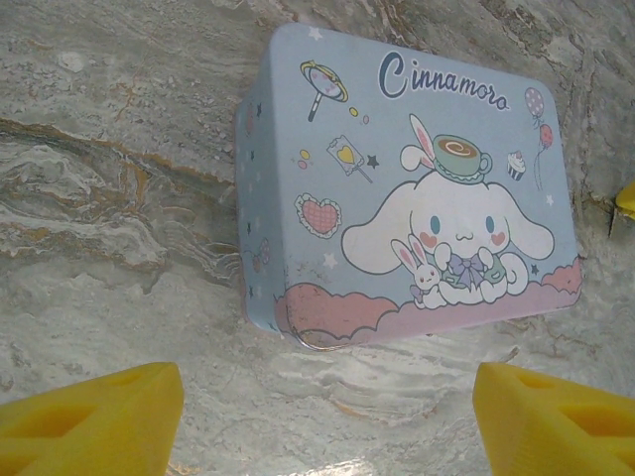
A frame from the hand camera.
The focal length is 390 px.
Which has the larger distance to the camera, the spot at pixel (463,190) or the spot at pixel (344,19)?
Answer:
The spot at pixel (344,19) is the more distant one.
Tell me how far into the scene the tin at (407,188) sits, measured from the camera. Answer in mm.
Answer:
The tin at (407,188) sits about 168 mm away.
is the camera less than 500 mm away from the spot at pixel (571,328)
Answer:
Yes.
